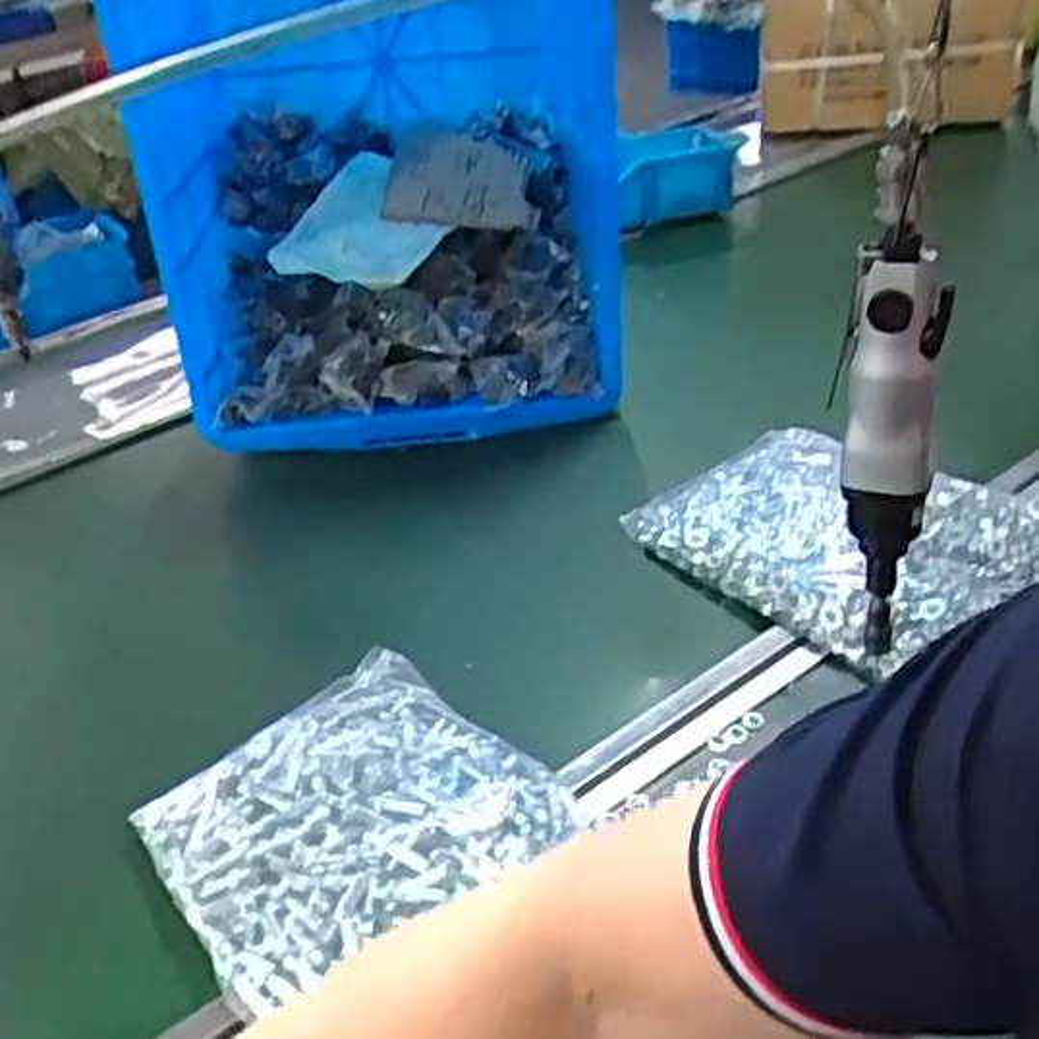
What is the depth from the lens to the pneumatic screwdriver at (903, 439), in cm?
61.4
